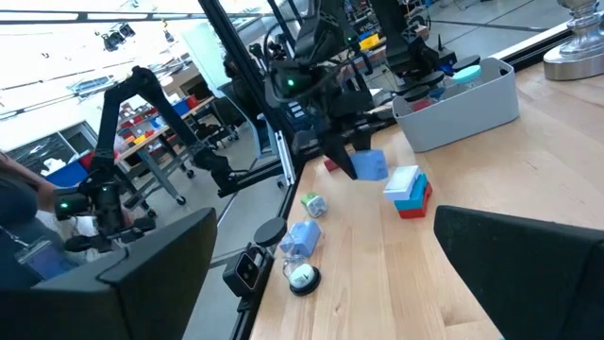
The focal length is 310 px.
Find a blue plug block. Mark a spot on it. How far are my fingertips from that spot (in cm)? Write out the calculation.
Where the fingertips would meet: at (330, 222), depth ≈ 10.9 cm
Blue plug block: at (368, 160), depth ≈ 49.4 cm
Forward = object depth - fingertip depth = 49.4 - 10.9 = 38.5 cm
Right of the fingertips ≈ 9.9 cm
Down from the fingertips ≈ -3.4 cm
Total distance = sqrt(forward^2 + right^2 + down^2) = sqrt(38.5^2 + 9.9^2 + (-3.4)^2) = 39.9 cm
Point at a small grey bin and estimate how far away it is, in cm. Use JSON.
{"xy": [473, 111], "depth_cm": 50.0}
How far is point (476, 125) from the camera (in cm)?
51.1
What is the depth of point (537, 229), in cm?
7.1
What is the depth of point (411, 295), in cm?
32.1
